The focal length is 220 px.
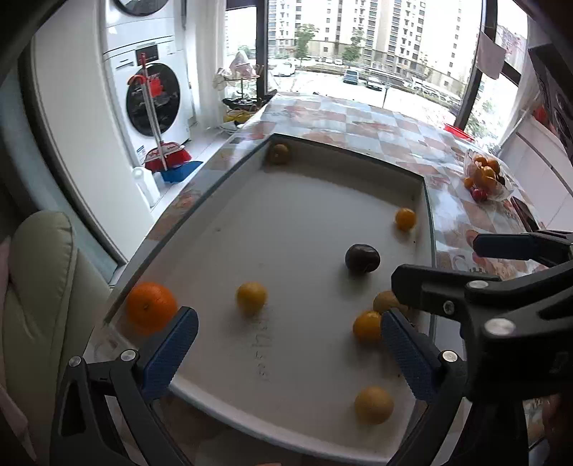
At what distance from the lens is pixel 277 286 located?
0.17 meters

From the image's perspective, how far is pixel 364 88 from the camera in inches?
87.81

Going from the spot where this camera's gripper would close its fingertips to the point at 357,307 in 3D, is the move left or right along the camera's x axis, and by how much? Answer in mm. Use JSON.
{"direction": "right", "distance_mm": 54}

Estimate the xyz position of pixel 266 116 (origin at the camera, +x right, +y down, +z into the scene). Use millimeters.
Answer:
(-46, -269, 406)

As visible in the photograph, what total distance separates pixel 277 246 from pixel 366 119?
42.0 cm

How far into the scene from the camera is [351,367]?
0.13 meters

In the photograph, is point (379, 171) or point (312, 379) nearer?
point (312, 379)

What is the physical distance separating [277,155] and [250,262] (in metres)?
0.16

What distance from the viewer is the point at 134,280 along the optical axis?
5.20 inches

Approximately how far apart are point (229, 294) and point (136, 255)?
113 mm

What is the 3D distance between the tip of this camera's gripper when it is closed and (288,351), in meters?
0.04

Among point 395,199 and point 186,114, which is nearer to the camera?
point 395,199

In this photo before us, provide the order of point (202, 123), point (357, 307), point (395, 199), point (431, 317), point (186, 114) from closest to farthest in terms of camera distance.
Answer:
point (431, 317) → point (357, 307) → point (395, 199) → point (186, 114) → point (202, 123)

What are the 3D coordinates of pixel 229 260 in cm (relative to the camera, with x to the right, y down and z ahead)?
(-5.1, 1.3, 18.4)

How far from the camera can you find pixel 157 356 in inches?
2.47

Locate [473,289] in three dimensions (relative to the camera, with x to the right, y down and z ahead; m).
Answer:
(0.057, 0.014, 0.049)

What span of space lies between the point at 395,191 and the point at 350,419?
255mm

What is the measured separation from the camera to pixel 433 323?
12.0cm

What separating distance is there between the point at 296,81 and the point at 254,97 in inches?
54.18

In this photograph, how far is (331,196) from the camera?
243mm

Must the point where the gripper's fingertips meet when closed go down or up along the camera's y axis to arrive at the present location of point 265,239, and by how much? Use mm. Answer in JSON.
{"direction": "up", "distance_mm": 40}

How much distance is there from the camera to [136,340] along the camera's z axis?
124mm

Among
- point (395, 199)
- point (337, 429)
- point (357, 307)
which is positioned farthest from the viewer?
point (395, 199)

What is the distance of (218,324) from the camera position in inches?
5.83

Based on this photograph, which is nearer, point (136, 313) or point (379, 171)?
point (136, 313)

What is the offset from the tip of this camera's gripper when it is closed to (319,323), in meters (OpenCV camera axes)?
(0.023, 0.022, 0.022)

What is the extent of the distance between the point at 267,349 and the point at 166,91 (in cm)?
156.0
